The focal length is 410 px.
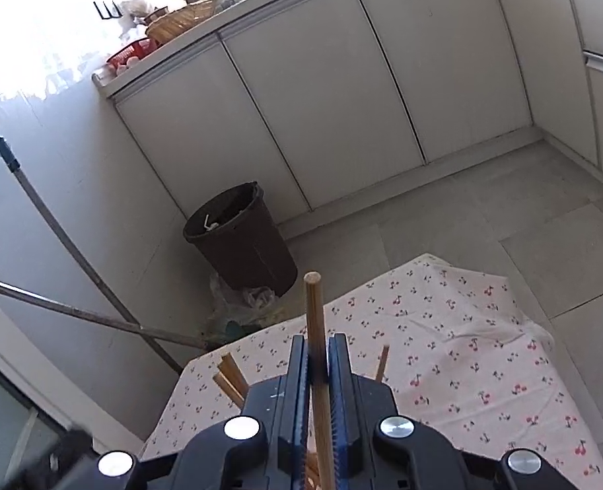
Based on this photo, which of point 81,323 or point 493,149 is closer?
point 81,323

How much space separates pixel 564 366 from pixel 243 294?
834mm

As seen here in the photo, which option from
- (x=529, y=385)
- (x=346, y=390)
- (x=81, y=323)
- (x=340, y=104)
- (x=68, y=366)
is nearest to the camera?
(x=346, y=390)

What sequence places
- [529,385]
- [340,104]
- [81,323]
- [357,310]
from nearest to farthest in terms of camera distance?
[529,385]
[357,310]
[81,323]
[340,104]

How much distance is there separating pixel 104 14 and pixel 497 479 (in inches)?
64.70

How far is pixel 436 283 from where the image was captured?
56.6 cm

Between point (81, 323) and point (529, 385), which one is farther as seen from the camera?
point (81, 323)

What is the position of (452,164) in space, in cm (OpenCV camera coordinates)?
(48.9, -26.2, 124.2)

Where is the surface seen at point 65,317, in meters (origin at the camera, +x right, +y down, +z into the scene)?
(-0.471, 0.143, 0.705)

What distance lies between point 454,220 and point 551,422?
2.709 feet

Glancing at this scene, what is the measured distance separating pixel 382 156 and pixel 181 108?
629 mm

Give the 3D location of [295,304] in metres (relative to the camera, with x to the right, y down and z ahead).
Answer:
(-0.017, 0.161, 1.105)

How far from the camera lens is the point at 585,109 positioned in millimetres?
775

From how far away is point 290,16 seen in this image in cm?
99.0

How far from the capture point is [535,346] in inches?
16.40

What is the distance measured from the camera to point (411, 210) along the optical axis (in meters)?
1.236

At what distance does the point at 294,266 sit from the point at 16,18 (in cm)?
110.2

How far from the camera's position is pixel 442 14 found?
96.7 centimetres

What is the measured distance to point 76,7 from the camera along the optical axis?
1044mm

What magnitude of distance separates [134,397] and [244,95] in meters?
0.853

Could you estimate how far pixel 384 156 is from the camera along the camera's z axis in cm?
122.4

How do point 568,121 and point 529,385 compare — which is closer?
point 529,385

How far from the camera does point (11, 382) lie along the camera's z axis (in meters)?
0.433
